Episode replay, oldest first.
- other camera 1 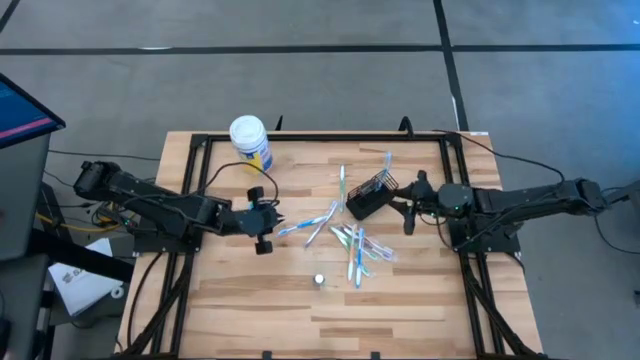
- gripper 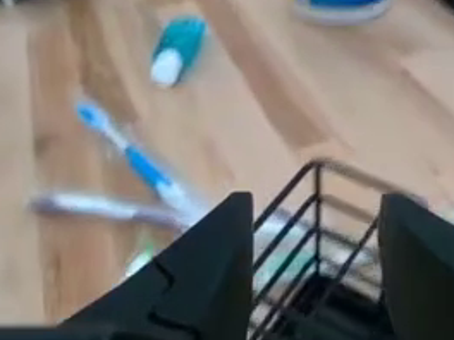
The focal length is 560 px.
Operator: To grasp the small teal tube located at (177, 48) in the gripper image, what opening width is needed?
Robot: About 0.039 m
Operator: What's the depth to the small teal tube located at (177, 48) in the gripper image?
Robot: About 0.494 m
